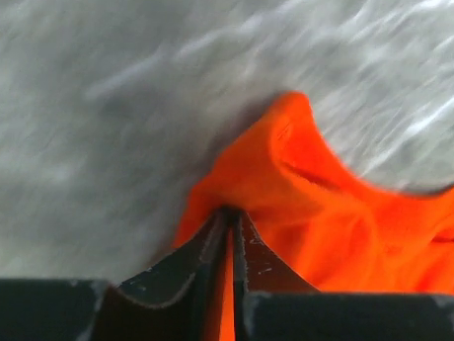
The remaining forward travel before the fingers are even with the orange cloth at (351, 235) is 1 cm.
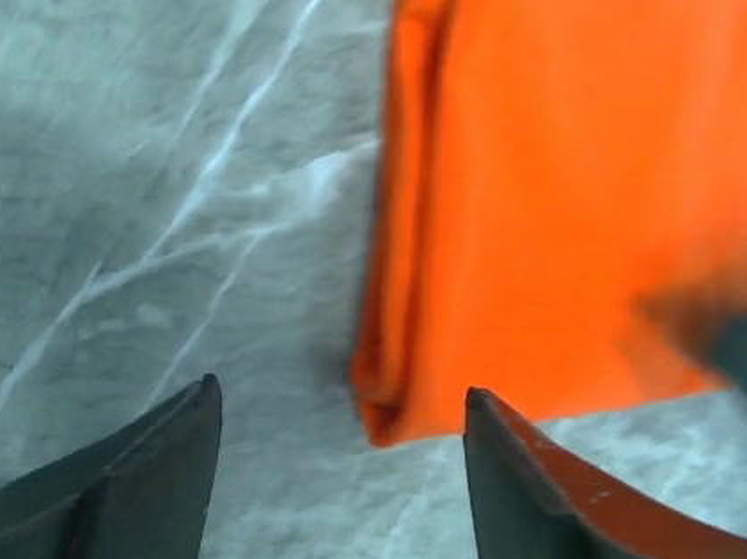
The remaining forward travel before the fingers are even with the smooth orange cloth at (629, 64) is 11 cm.
